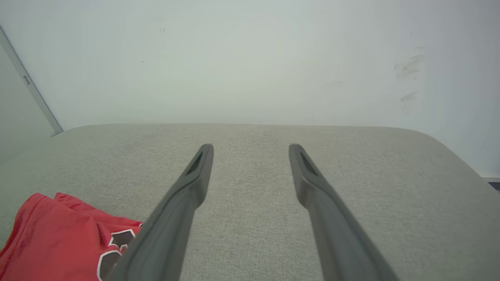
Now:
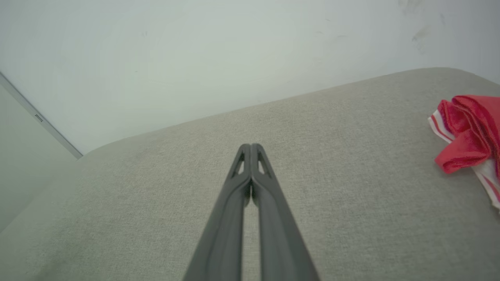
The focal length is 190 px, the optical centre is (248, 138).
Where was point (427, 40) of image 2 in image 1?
[412, 104]
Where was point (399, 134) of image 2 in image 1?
[372, 185]
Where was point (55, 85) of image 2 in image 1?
[54, 52]
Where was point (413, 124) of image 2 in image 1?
[385, 179]
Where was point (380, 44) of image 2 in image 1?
[372, 97]
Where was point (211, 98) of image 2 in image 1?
[210, 106]
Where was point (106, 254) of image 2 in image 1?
hidden
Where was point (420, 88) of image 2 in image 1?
[397, 147]
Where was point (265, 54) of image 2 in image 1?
[270, 80]
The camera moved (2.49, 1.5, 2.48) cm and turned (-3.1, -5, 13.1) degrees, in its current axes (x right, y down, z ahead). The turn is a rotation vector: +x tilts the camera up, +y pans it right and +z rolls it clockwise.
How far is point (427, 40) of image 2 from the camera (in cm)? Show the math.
In image 1: (412, 104)
Lens distortion: too large to triangulate
Depth ≈ 48.0 cm
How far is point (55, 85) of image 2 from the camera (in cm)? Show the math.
In image 1: (54, 52)
Lens distortion: too large to triangulate
Depth ≈ 74.2 cm
